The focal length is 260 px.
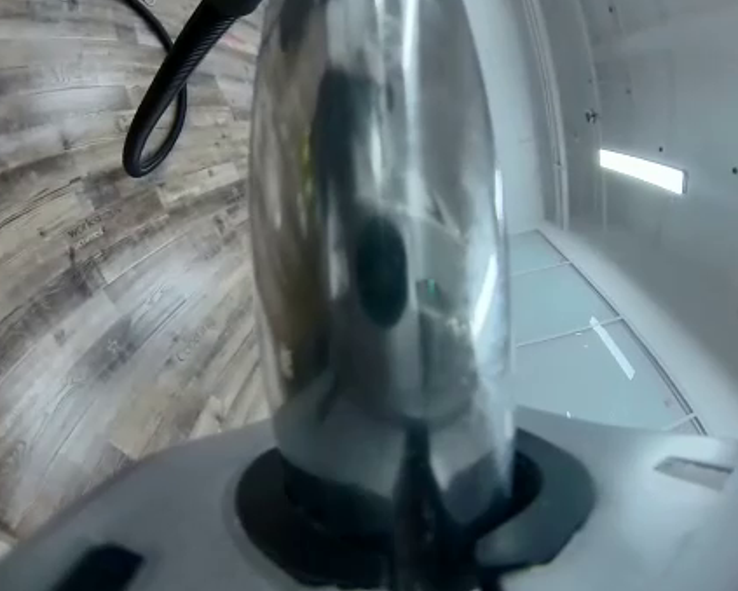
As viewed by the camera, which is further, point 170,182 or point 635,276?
point 635,276

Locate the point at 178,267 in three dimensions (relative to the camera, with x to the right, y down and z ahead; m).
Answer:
(-0.664, -0.085, 0.835)

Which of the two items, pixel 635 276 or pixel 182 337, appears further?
pixel 635 276

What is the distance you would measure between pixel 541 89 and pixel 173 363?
4481 millimetres

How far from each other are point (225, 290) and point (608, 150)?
136.03 inches

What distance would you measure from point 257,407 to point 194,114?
4.185ft

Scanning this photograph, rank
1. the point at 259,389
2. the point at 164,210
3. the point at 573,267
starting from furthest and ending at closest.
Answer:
the point at 573,267
the point at 259,389
the point at 164,210

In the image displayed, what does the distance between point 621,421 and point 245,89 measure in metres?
3.168

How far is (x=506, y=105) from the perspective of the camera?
2.810 m

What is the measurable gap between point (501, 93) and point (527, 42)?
2.790 ft

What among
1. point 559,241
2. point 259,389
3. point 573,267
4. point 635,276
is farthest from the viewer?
point 559,241

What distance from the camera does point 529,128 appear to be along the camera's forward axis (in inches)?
115.41

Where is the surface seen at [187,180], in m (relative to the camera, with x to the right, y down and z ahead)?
(-0.717, -0.429, 0.888)

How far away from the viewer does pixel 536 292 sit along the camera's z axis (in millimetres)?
2562

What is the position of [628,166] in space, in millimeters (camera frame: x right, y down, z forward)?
(2425, -1186, 1619)

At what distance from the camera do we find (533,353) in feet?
6.595

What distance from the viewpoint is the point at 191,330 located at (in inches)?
33.42

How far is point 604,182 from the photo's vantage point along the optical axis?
8.027 feet

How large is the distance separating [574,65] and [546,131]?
103.5 cm

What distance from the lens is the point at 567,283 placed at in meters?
2.438

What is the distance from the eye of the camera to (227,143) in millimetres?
1104

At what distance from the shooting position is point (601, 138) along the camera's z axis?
213.1 centimetres

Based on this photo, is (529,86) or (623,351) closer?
(623,351)
